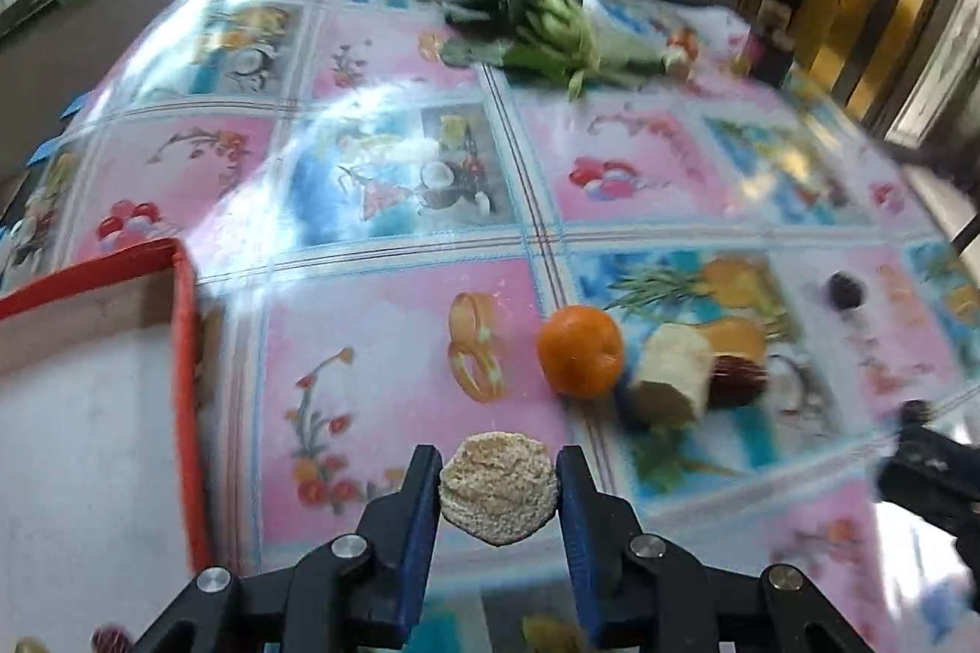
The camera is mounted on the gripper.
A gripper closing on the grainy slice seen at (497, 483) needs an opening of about 2.8 cm.
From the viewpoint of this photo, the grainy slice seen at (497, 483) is 10.6 cm away.
